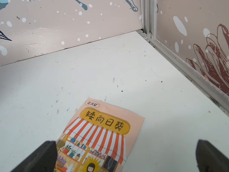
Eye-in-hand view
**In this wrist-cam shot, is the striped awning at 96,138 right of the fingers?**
no

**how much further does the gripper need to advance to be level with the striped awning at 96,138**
86 mm ahead.

